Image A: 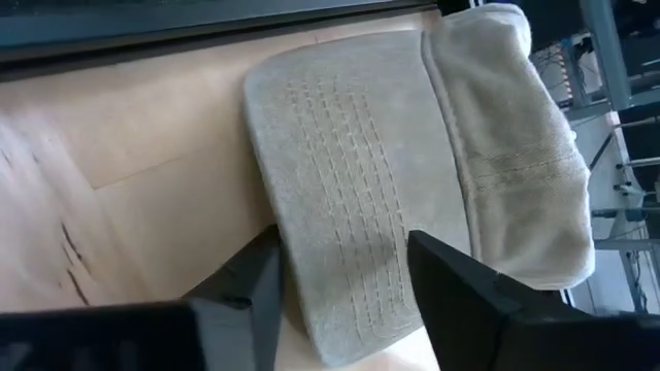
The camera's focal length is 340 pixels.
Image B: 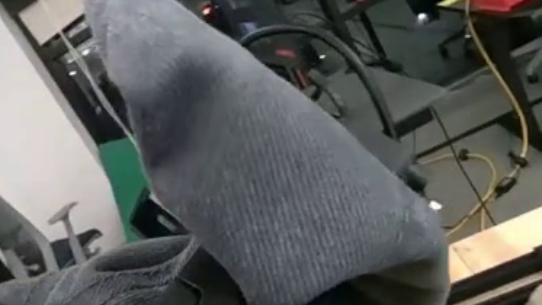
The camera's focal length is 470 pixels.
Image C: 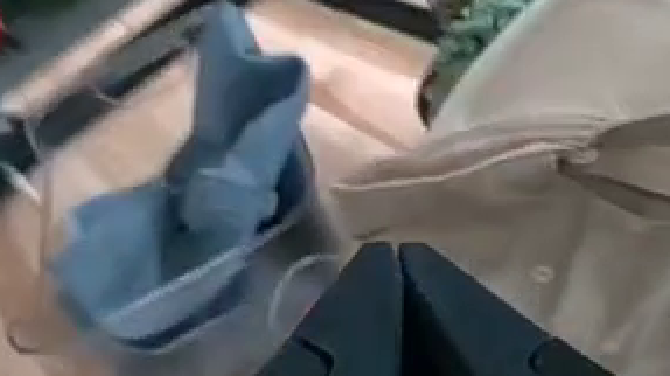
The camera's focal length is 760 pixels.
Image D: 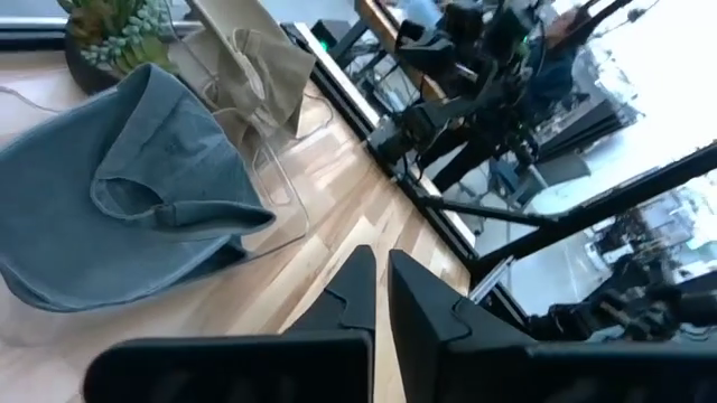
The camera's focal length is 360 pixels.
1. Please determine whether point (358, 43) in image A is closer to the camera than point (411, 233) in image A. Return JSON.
{"answer": false}
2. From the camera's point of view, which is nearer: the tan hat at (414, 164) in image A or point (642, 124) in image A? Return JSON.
{"answer": "tan hat at (414, 164) in image A"}
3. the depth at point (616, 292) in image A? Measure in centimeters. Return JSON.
{"answer_cm": 201.0}
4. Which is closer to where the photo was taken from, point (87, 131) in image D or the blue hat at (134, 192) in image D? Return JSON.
{"answer": "point (87, 131) in image D"}
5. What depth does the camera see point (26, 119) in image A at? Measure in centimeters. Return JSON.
{"answer_cm": 9.1}
